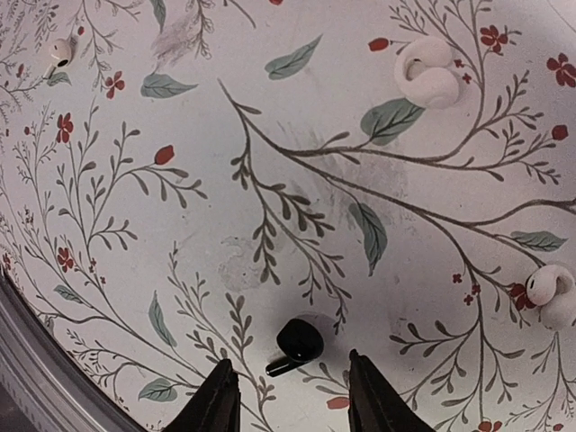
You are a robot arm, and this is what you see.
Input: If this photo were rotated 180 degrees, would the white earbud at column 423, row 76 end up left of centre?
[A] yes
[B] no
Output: [A] yes
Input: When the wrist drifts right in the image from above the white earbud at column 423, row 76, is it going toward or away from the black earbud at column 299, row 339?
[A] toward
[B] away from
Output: [B] away from
